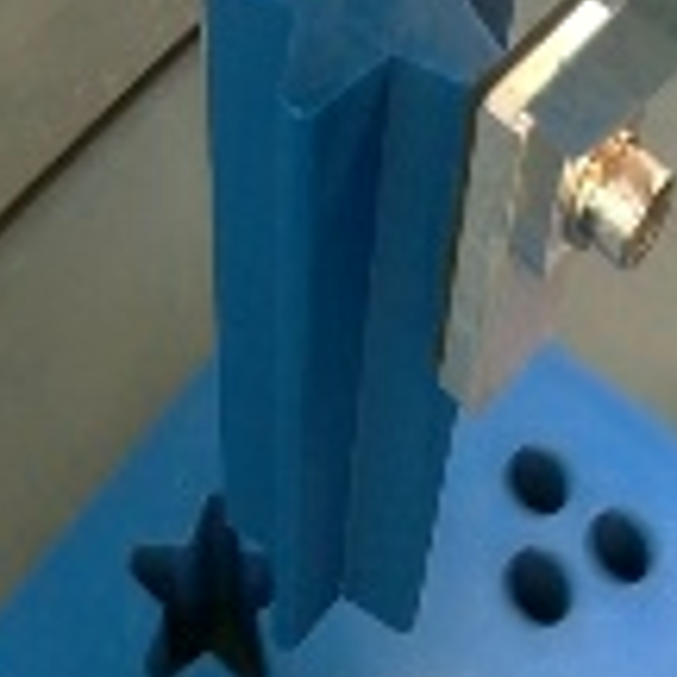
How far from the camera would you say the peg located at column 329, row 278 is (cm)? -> 13.0 cm
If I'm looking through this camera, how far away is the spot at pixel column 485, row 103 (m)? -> 0.109 m
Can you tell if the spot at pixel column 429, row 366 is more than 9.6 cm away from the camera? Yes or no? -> yes
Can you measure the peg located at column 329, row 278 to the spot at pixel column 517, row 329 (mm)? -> 25 mm
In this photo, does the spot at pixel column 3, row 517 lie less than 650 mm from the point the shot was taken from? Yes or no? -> yes
